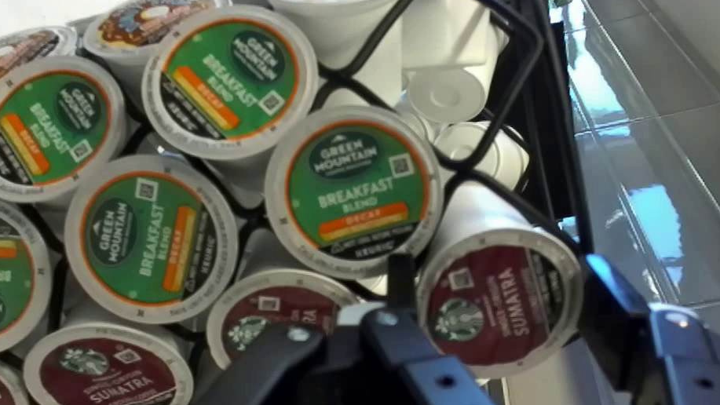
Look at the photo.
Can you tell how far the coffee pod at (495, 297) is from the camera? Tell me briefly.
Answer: The distance between the lens and the coffee pod at (495, 297) is 0.162 meters.
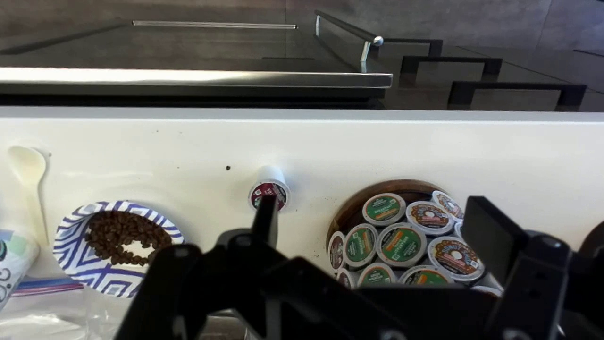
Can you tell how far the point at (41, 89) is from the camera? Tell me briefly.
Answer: The distance between the lens and the point at (41, 89) is 0.407 meters.
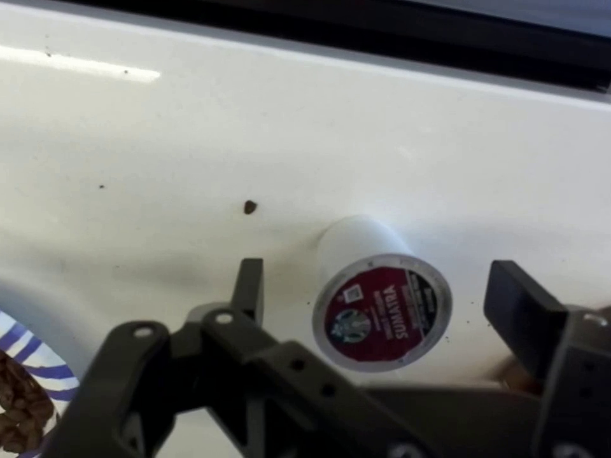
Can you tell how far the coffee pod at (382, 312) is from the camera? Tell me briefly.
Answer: The distance between the lens and the coffee pod at (382, 312) is 0.163 meters.
